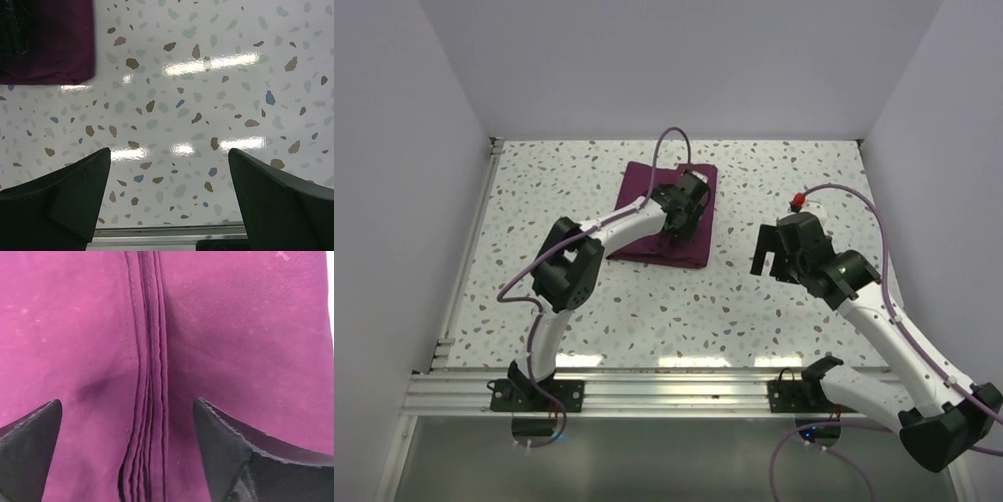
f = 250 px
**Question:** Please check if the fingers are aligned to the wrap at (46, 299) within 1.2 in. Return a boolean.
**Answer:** False

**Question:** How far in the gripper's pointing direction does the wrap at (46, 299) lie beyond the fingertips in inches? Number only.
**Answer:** 2.5

